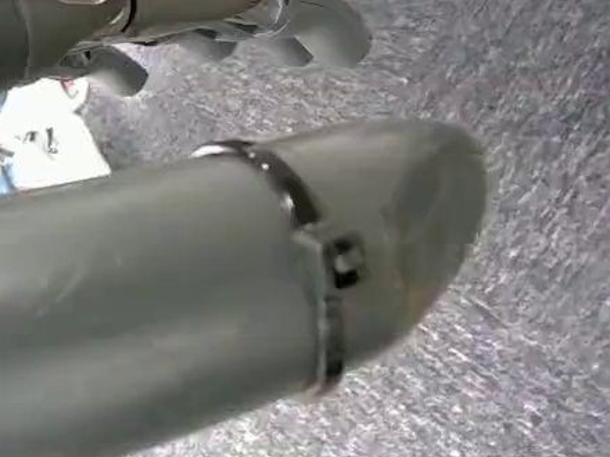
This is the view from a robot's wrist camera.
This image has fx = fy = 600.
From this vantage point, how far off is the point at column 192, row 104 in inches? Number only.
41.0

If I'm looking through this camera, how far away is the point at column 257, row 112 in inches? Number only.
36.9

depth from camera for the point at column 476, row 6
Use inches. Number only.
29.4

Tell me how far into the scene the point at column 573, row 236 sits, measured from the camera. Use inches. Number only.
24.9

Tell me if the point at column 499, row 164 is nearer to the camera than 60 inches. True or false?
True

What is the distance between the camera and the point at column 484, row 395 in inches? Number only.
25.6

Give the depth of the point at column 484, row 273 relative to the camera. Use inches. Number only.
26.6

